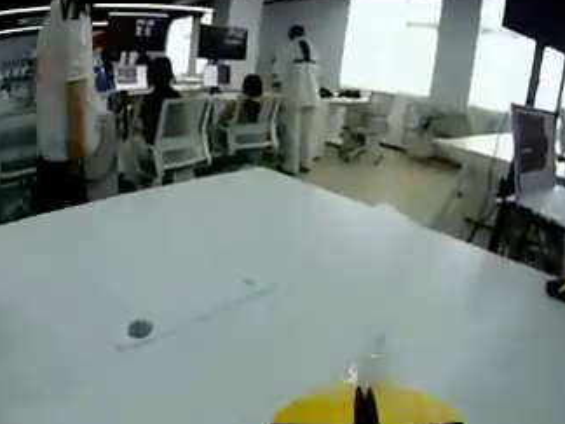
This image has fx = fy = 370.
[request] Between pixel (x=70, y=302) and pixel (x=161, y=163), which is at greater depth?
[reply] Pixel (x=161, y=163) is further away.
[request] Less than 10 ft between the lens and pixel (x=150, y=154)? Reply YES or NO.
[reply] YES
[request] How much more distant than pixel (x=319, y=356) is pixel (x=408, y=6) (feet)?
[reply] 13.4 ft more distance.
